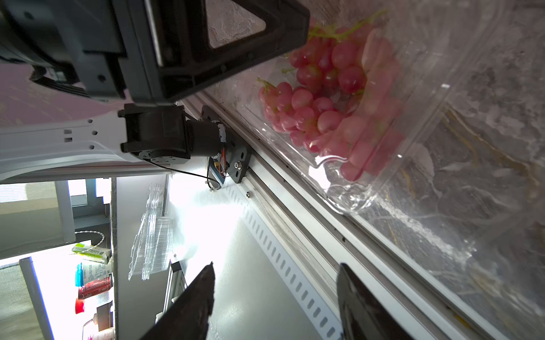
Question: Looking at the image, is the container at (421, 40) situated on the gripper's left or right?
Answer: Right, I think.

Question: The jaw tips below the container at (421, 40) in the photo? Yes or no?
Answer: Yes.

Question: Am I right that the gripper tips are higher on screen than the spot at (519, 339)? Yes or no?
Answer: Yes.

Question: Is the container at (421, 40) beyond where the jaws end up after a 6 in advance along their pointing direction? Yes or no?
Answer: No

